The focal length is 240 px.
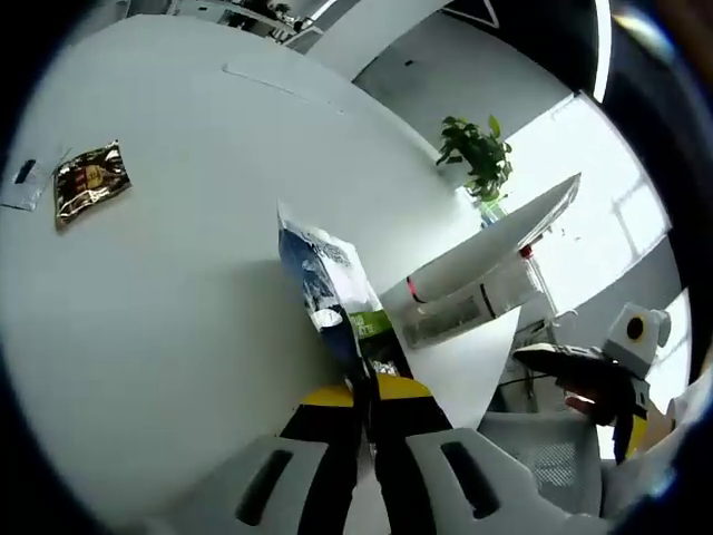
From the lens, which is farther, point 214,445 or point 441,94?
point 441,94

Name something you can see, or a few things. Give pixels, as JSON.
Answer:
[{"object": "foil sachet", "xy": [91, 182]}]

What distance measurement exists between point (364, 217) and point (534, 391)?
2.47 metres

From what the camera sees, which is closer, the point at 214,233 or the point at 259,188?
the point at 214,233

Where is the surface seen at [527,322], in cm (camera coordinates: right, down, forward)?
(160.5, 53.4, 182.6)

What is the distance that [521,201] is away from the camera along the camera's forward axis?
1895 mm

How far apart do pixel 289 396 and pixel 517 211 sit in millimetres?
178

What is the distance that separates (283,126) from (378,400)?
30.2 cm

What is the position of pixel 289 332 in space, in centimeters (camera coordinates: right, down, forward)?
(-4.3, 3.9, 13.3)

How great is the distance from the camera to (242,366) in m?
0.10

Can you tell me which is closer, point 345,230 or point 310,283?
point 310,283

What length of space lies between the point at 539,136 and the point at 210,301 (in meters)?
2.80

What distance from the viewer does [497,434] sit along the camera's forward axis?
0.20 meters

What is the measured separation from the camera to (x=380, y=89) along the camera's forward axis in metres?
2.54

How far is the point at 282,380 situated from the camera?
114 mm

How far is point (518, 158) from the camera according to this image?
6.018 ft

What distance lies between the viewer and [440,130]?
7.381 ft

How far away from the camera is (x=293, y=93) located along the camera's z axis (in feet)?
1.09
